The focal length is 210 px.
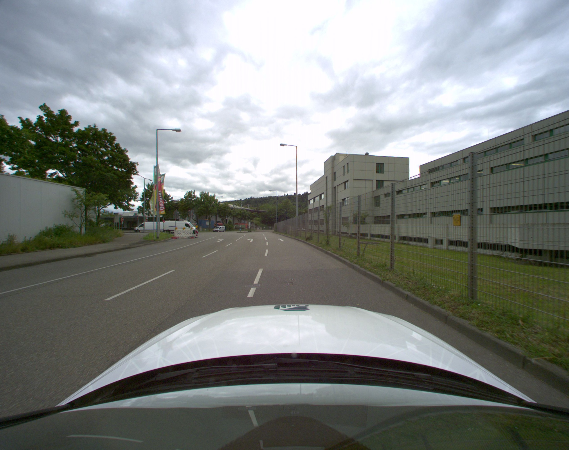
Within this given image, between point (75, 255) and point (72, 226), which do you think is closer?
point (75, 255)

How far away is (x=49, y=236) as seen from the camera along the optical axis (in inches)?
573

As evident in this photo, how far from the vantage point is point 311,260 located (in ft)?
30.7

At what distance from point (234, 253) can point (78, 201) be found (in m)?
15.4

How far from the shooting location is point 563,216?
1645 cm

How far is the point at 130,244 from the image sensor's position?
1714 cm

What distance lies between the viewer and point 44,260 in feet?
31.3

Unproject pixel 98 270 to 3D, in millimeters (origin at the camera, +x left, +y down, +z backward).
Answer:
(6987, 1701, -7818)

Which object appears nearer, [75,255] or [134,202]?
[75,255]

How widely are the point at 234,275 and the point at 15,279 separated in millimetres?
6945

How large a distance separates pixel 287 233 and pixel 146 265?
90.2ft

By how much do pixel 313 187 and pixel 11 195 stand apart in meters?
66.2

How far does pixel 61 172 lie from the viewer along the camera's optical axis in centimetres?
2061

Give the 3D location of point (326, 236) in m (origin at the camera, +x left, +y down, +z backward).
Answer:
(-2.48, 0.84, -13.99)

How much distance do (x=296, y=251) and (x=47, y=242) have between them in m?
14.8

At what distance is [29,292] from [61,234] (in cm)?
1401

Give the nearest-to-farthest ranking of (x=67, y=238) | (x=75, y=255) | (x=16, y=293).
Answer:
(x=16, y=293)
(x=75, y=255)
(x=67, y=238)

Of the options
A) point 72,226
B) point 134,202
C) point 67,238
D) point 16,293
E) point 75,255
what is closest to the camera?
point 16,293

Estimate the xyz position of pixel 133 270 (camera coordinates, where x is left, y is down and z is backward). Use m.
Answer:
(5.60, 1.66, -7.70)

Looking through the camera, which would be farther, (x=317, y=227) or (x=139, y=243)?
(x=139, y=243)

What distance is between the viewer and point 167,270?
775 centimetres

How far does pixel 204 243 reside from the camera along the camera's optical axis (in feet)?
62.9

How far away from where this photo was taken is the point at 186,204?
6489cm
